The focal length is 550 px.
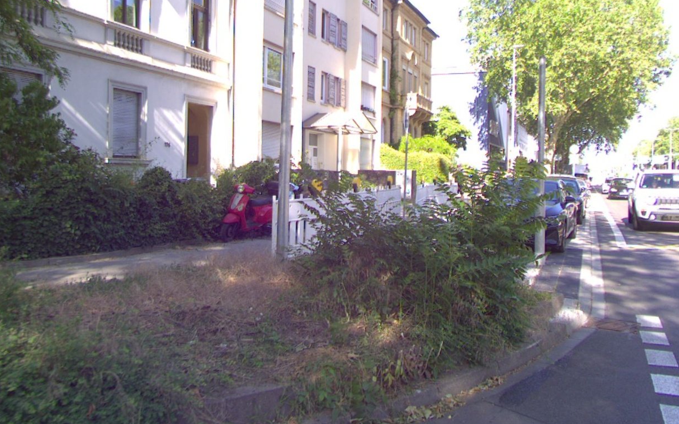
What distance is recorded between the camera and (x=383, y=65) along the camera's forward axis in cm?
3350

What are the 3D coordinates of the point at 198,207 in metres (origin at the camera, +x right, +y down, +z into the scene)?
(-2.67, -0.09, 10.26)

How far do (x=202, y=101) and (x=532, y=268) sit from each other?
12041 millimetres

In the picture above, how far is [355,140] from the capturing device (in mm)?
27612

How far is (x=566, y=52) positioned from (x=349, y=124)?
28.2 metres

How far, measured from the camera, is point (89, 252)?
8.44 metres

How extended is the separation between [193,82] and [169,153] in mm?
2469

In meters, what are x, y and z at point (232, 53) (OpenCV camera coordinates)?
(-3.74, -5.32, 18.71)

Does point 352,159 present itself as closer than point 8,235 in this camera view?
No

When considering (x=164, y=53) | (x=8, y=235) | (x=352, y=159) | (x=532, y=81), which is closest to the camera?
(x=8, y=235)

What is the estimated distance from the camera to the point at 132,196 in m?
8.95

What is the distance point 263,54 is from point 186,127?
4.04m

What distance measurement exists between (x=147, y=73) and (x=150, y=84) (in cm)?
32

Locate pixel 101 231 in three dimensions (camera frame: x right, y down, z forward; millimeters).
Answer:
(-3780, 307, 8549)

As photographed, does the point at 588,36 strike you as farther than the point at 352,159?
Yes

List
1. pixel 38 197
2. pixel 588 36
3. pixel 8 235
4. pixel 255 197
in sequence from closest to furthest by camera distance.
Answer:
pixel 8 235 < pixel 38 197 < pixel 255 197 < pixel 588 36

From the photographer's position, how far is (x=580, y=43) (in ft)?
131

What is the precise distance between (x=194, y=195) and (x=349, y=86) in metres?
18.4

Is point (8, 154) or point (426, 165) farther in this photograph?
point (426, 165)

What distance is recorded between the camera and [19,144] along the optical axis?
930 cm

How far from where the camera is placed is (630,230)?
1561 centimetres

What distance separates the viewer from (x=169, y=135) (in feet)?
53.0

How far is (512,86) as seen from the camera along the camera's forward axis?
52.2 metres
